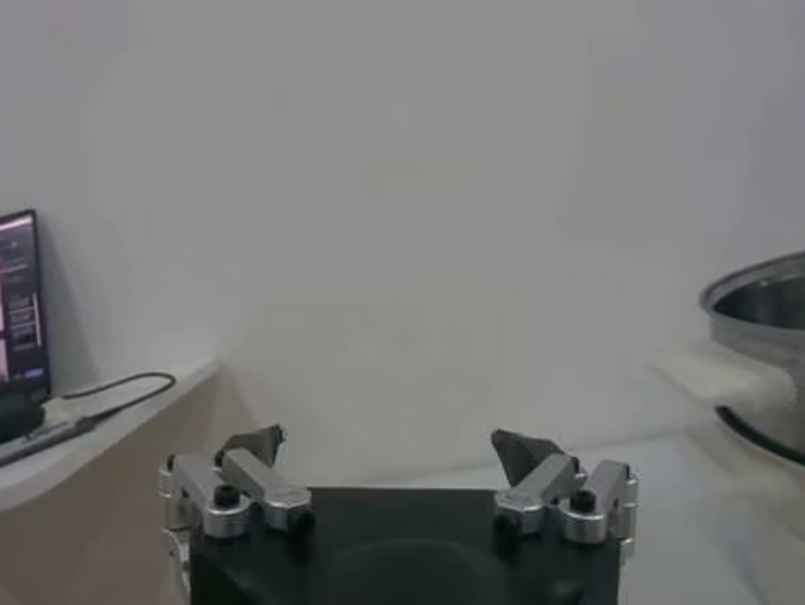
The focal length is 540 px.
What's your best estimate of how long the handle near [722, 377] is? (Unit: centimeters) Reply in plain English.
My estimate is 8.4 centimetres.
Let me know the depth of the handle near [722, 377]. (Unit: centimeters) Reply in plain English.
31.4 centimetres.
